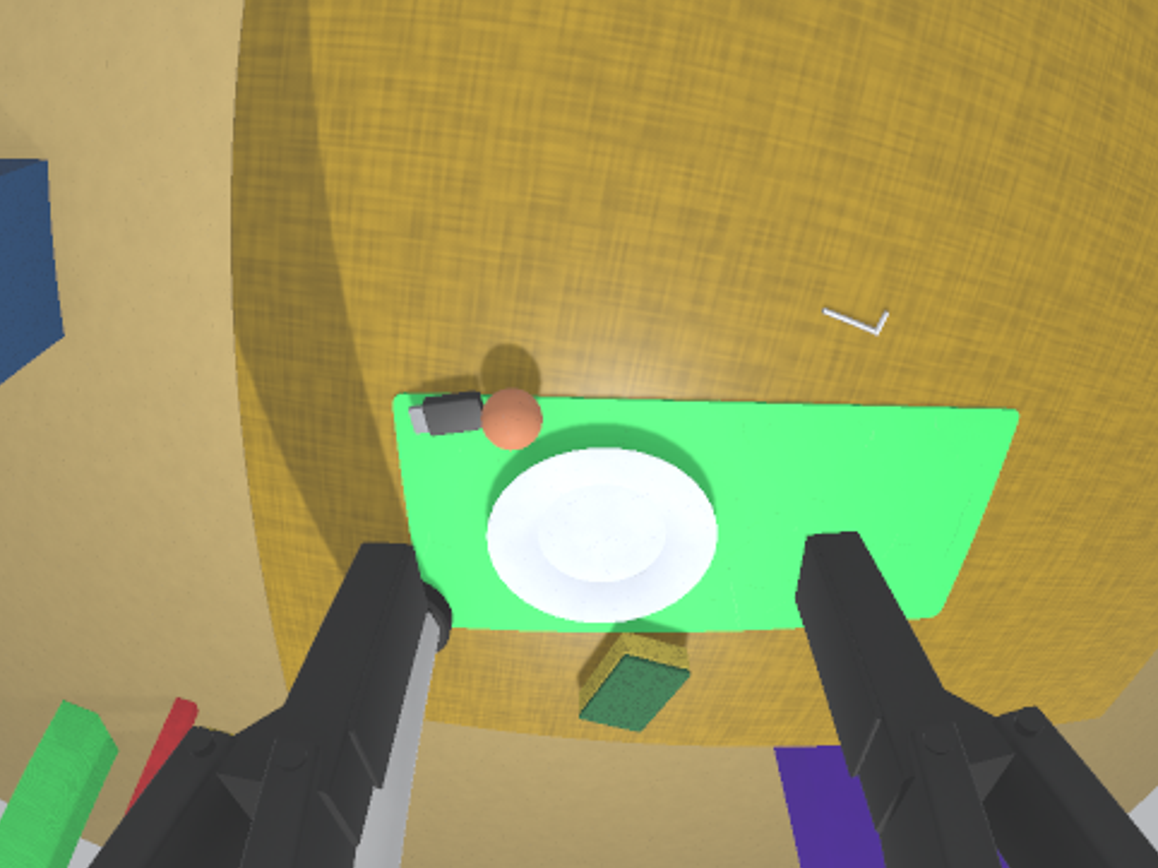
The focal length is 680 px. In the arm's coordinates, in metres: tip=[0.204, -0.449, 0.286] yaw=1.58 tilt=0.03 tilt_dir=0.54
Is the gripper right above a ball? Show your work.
Ball: pixel (512, 419)
Where the gripper would land: (593, 207)
Gap right in the picture ≈ -0.053 m
Gap up in the picture ≈ -0.120 m
Picture right, in the arm's axes = (cos(yaw), sin(yaw)) = (cos(1.58), sin(1.58)) = (-0.009, 1.000)
Picture up, in the arm's axes = (-sin(yaw), cos(yaw)) = (-1.000, -0.009)
Move = gap right × picture right + gap up × picture up = -0.053 × (-0.009, 1.000) + (-0.120) × (-1.000, -0.009) = (0.120, -0.052) m
Target = tip + move = (0.204, -0.449) + (0.120, -0.052) = (0.324, -0.501) m
Distance to move = √(0.120² + (-0.052)²) = 0.131 m
Lined up (within 0.02 m)? 0.131 ≥ 0.02, so no
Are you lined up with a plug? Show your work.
Plug: pixel (448, 414)
Where the gripper would land: (593, 207)
Gap right in the picture ≈ -0.100 m
Gap up in the picture ≈ -0.129 m
Picture right, in the arm's axes = (cos(yaw), sin(yaw)) = (cos(1.58), sin(1.58)) = (-0.009, 1.000)
Picture up, in the arm's axes = (-sin(yaw), cos(yaw)) = (-1.000, -0.009)
Move = gap right × picture right + gap up × picture up = -0.100 × (-0.009, 1.000) + (-0.129) × (-1.000, -0.009) = (0.130, -0.099) m
Target = tip + move = (0.204, -0.449) + (0.130, -0.099) = (0.334, -0.548) m
Distance to move = √(0.130² + (-0.099)²) = 0.163 m
Lined up (within 0.02 m)? 0.163 ≥ 0.02, so no
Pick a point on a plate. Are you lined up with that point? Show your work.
Plate: pixel (601, 534)
Where the gripper would land: (593, 207)
Gap right in the picture ≈ -0.001 m
Gap up in the picture ≈ -0.241 m
Picture right, in the arm's axes = (cos(yaw), sin(yaw)) = (cos(1.58), sin(1.58)) = (-0.009, 1.000)
Picture up, in the arm's axes = (-sin(yaw), cos(yaw)) = (-1.000, -0.009)
Move = gap right × picture right + gap up × picture up = -0.001 × (-0.009, 1.000) + (-0.241) × (-1.000, -0.009) = (0.241, 0.001) m
Target = tip + move = (0.204, -0.449) + (0.241, 0.001) = (0.445, -0.448) m
Distance to move = √(0.241² + 0.001²) = 0.241 m
Lined up (within 0.02 m)? 0.241 ≥ 0.02, so no
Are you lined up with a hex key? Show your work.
Hex key: pixel (856, 320)
Where the gripper would land: (593, 207)
Gap right in the picture ≈ 0.172 m
Gap up in the picture ≈ -0.075 m
Picture right, in the arm's axes = (cos(yaw), sin(yaw)) = (cos(1.58), sin(1.58)) = (-0.009, 1.000)
Picture up, in the arm's axes = (-sin(yaw), cos(yaw)) = (-1.000, -0.009)
Move = gap right × picture right + gap up × picture up = 0.172 × (-0.009, 1.000) + (-0.075) × (-1.000, -0.009) = (0.073, 0.173) m
Target = tip + move = (0.204, -0.449) + (0.073, 0.173) = (0.277, -0.276) m
Distance to move = √(0.073² + 0.173²) = 0.188 m
Lined up (within 0.02 m)? 0.188 ≥ 0.02, so no
